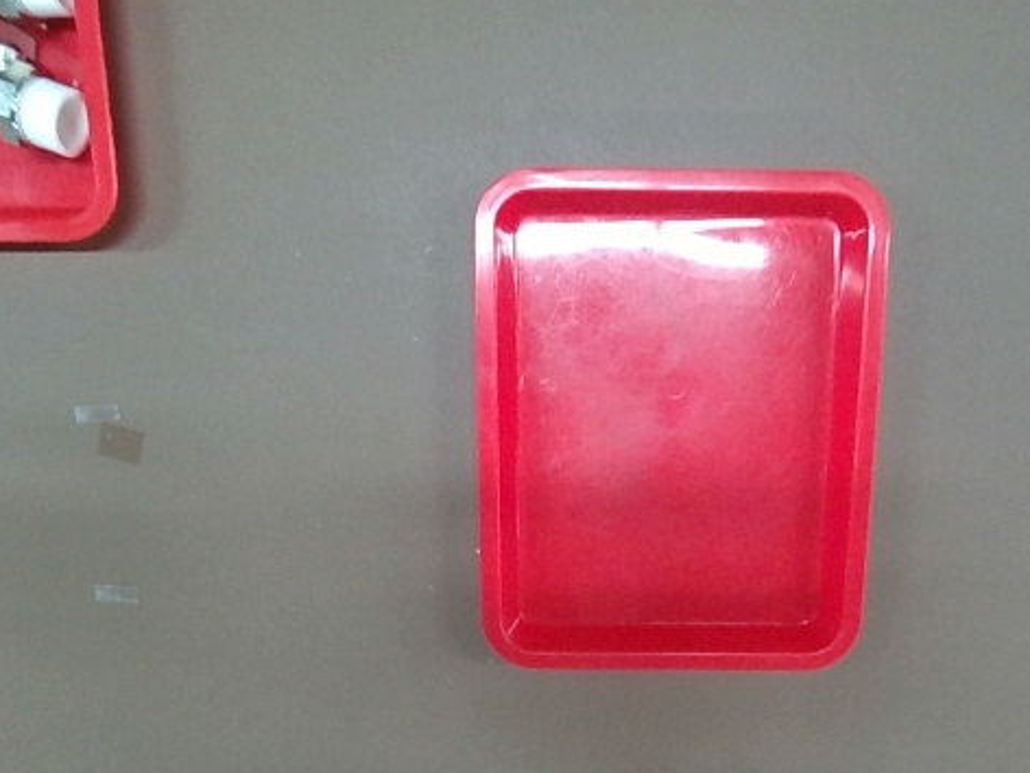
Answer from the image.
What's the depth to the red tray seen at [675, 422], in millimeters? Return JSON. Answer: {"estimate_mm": 585}
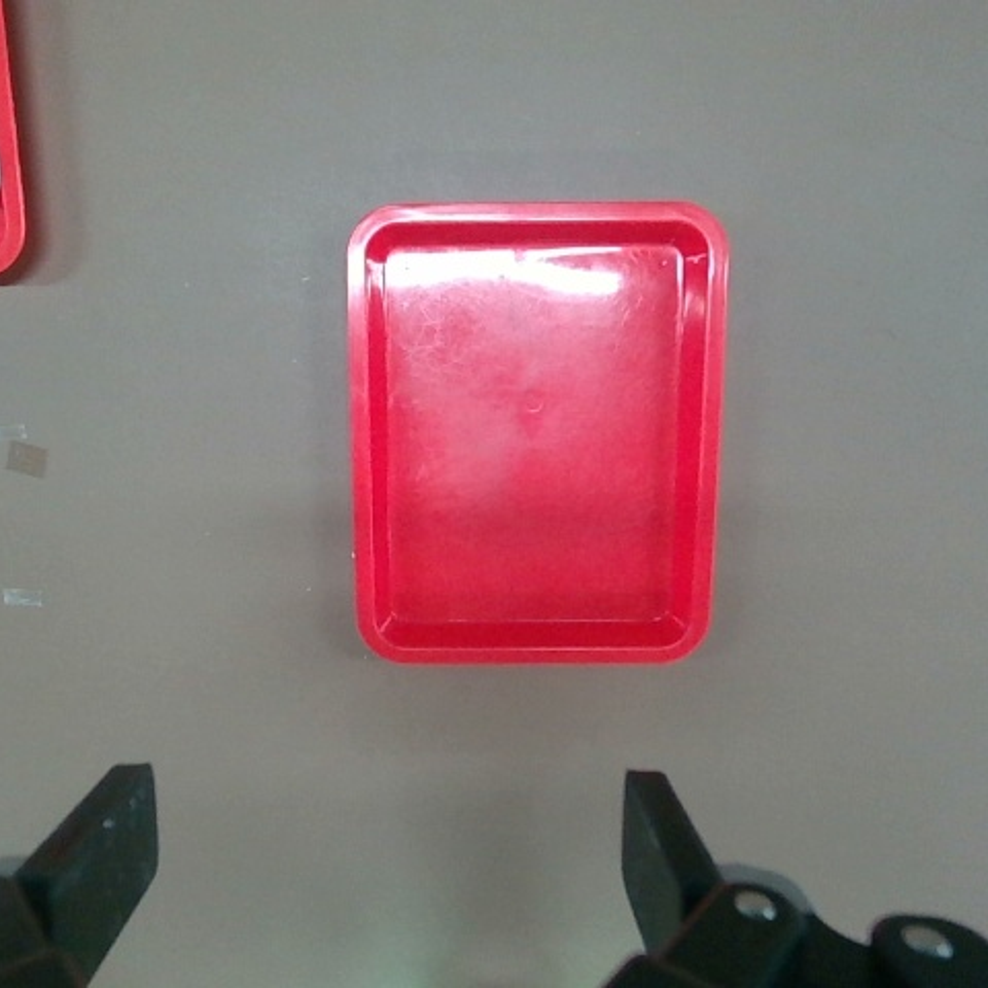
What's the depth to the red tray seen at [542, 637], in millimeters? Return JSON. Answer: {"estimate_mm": 609}
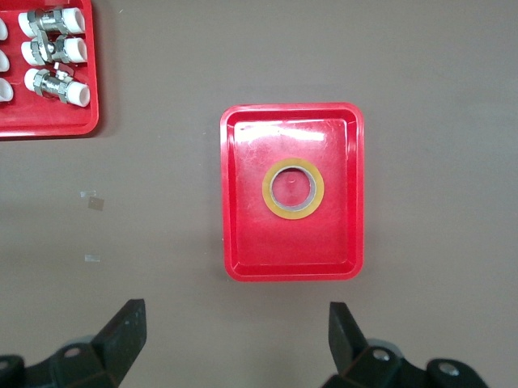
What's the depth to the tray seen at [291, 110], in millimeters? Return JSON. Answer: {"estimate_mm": 572}
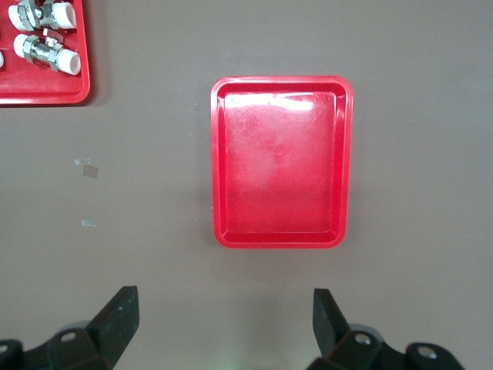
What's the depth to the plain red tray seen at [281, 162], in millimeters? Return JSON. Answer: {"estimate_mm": 598}
